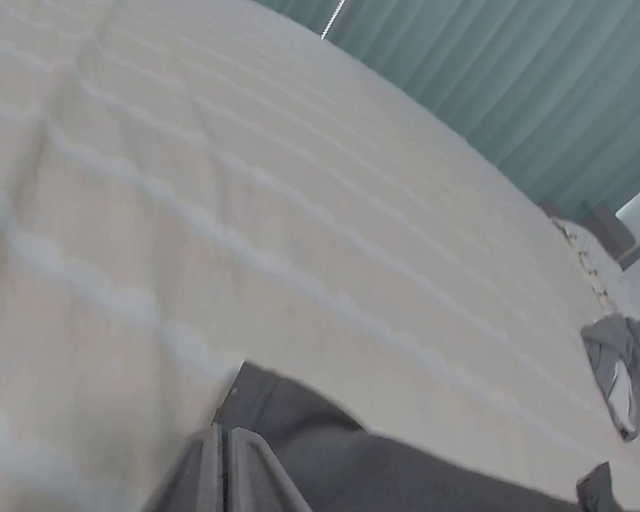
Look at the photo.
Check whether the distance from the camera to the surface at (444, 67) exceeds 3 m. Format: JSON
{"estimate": false}
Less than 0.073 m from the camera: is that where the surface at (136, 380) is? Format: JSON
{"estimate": false}
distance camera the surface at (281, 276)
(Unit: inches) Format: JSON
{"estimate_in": 8}
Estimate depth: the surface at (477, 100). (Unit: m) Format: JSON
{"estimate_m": 1.40}
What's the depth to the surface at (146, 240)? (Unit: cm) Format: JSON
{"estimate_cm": 16}
